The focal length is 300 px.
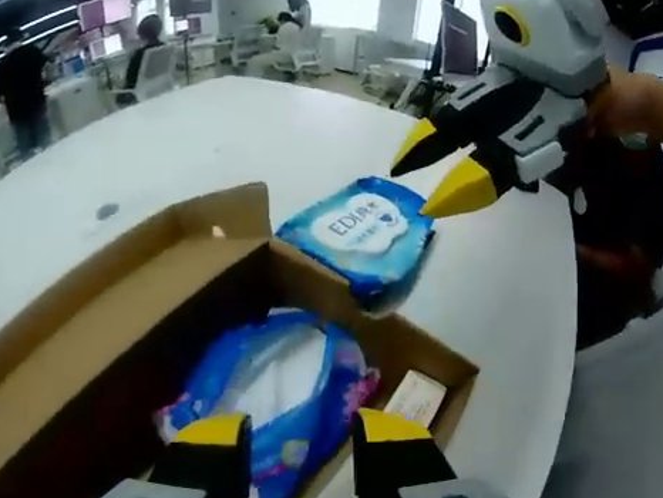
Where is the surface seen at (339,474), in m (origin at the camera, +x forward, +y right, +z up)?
(0.115, 0.006, -0.107)

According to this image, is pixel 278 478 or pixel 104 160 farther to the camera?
pixel 104 160

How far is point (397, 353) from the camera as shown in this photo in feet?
0.557

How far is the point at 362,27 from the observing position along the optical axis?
3.818m

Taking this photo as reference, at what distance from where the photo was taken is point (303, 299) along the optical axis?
19.7 centimetres

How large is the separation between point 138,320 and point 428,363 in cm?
17.4

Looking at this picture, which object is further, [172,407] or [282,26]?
[282,26]

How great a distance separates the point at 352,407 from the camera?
0.177 m

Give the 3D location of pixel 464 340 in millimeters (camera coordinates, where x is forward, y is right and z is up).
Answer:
(253, 127, -82)

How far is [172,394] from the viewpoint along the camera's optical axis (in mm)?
158

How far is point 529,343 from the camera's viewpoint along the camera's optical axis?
0.842 ft

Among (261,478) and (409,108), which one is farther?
(409,108)

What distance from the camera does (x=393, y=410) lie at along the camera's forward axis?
0.144m

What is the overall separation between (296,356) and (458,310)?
17.9cm

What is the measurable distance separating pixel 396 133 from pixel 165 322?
0.592 meters

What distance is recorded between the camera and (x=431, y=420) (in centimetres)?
14.3

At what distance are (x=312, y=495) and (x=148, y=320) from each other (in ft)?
0.494
